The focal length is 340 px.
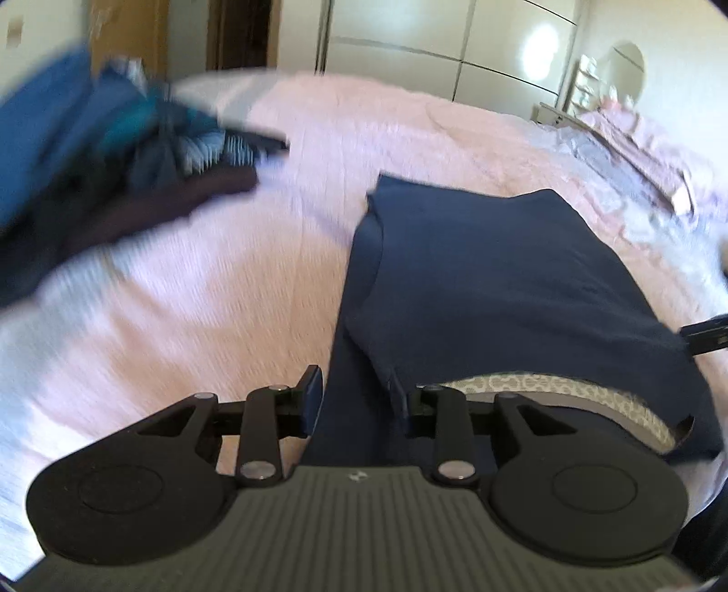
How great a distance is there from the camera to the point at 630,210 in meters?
0.68

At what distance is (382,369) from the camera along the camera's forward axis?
20.7 centimetres

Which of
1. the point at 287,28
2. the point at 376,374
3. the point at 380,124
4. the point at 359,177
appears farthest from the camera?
the point at 287,28

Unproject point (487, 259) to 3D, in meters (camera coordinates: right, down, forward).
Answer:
(0.125, -0.032, 0.319)

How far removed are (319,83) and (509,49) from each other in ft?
5.59

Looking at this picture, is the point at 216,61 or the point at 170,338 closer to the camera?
the point at 170,338

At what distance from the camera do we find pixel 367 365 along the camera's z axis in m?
0.22

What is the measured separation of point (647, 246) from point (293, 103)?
90.0 centimetres

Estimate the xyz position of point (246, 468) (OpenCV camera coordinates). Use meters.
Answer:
(-0.024, 0.037, 0.060)

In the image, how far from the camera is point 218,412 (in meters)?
0.09

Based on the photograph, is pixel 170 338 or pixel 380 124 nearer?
pixel 170 338

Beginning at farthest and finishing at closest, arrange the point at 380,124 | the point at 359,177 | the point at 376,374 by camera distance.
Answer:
the point at 380,124 → the point at 359,177 → the point at 376,374

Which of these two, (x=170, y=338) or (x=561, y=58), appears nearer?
(x=170, y=338)

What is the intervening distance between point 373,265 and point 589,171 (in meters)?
1.01

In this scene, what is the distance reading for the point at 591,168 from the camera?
3.007 ft

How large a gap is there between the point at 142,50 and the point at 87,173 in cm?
221.0

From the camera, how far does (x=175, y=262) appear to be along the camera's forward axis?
10.58 inches

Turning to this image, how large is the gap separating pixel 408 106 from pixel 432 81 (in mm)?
1342

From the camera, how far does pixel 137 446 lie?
0.193ft

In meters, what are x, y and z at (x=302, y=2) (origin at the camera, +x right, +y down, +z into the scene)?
(-0.369, -1.835, 1.540)

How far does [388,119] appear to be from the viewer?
767mm

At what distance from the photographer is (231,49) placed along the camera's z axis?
174.1 centimetres

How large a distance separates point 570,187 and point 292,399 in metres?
0.83
